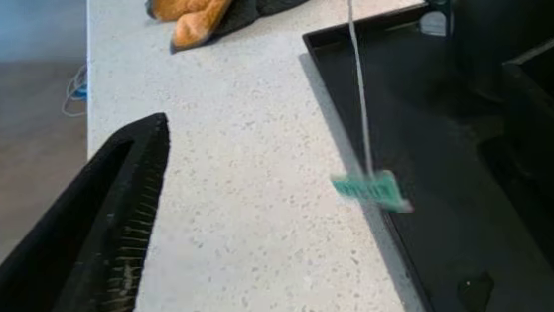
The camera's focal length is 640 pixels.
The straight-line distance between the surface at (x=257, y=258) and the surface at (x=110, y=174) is 29.9 cm.
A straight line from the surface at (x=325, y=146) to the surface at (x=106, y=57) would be 30.9 cm long.
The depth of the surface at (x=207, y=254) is 41.8 cm.
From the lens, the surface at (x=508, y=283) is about 32.4 cm away.
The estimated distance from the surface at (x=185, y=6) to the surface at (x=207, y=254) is 36.1 cm.
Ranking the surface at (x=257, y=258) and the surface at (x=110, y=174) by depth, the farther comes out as the surface at (x=257, y=258).
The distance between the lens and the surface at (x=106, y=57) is 68.0 cm.
